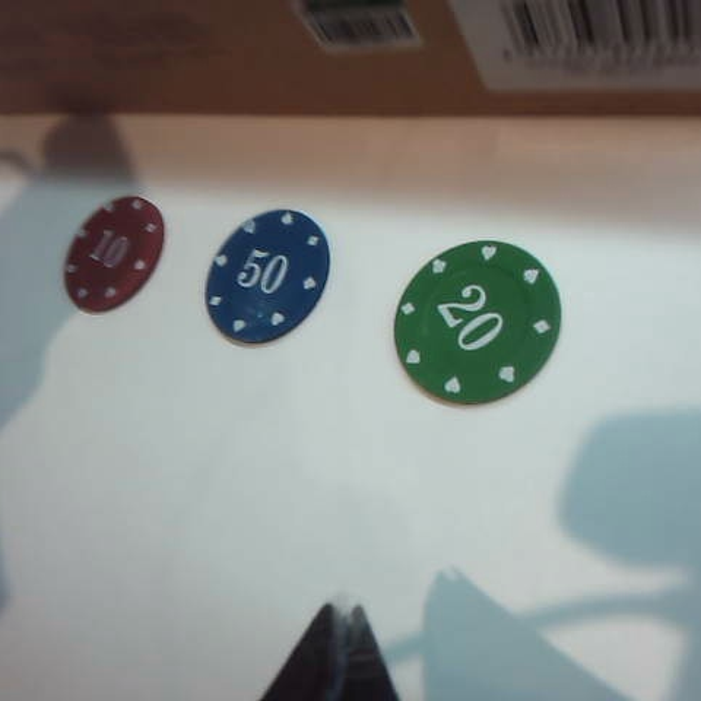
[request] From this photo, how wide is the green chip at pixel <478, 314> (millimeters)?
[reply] 38 mm
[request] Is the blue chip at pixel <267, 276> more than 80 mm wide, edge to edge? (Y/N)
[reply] N
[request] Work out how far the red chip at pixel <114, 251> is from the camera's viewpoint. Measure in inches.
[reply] 8.1 in
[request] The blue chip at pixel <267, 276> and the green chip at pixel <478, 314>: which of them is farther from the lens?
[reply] the blue chip
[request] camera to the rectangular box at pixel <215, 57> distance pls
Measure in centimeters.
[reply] 17.8 cm
